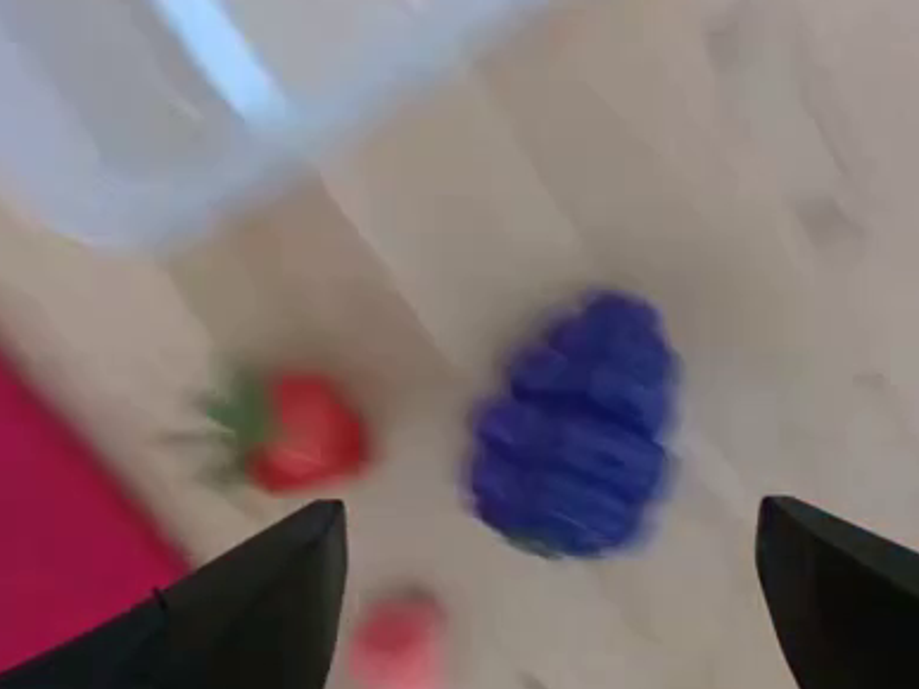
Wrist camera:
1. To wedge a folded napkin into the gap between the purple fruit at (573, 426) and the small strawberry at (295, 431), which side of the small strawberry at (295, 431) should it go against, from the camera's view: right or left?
Right.
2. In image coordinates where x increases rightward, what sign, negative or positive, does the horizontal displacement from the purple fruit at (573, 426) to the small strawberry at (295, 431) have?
Negative.
